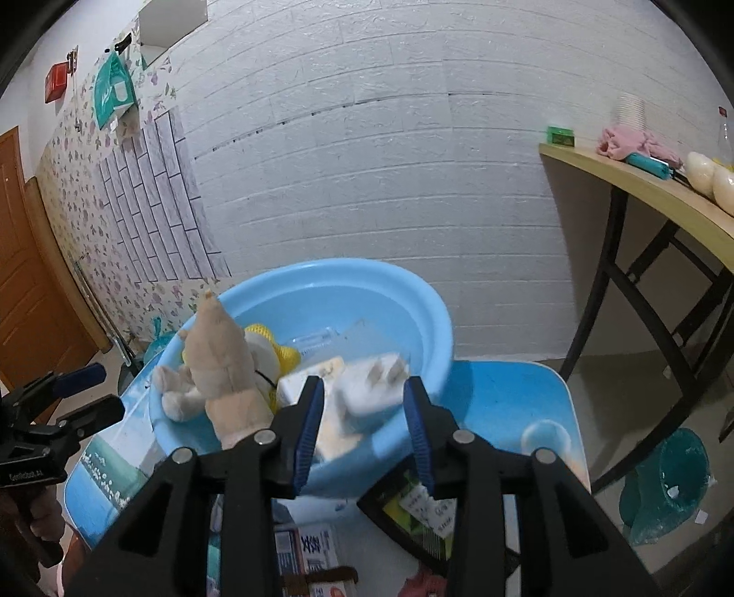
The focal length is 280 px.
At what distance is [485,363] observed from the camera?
27.4cm

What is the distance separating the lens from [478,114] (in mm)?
440

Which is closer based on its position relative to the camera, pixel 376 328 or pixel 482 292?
pixel 376 328

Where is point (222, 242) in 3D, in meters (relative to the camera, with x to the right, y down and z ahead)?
(-0.433, -0.205, 0.766)

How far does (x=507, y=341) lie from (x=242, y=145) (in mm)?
920

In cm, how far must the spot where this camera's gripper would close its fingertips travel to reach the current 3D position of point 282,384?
6.1

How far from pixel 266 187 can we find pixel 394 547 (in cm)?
73.6

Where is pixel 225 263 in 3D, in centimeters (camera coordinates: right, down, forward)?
(-44.2, -14.7, 81.3)

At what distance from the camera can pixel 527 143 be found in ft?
1.47

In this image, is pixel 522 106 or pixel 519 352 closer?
pixel 522 106

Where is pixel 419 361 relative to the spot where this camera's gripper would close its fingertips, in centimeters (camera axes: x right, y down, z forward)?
(4.1, 0.2, 7.7)

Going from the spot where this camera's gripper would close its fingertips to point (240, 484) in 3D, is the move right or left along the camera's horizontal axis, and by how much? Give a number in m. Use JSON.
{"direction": "left", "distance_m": 0.032}

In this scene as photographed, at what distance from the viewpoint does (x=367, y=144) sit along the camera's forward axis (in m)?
0.53

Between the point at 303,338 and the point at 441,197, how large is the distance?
0.45 metres

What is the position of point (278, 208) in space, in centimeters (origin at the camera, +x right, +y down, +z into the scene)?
(-22.1, -26.1, 66.8)

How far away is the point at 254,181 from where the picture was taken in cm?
63.1

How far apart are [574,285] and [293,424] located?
807 mm

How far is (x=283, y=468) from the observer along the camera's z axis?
67 millimetres

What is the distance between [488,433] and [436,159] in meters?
0.53

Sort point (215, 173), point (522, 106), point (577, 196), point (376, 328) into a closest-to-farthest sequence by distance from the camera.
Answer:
point (376, 328) < point (522, 106) < point (577, 196) < point (215, 173)

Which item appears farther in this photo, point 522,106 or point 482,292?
point 482,292

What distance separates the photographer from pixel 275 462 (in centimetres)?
6.9

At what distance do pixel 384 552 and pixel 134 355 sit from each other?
1601mm

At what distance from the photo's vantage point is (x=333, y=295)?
30.9 cm

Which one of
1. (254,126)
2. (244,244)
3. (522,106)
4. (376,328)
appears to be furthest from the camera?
(244,244)

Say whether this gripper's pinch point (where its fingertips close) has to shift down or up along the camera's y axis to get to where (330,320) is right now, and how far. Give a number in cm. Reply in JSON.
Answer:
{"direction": "up", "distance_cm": 2.5}

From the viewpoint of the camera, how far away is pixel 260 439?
74 millimetres
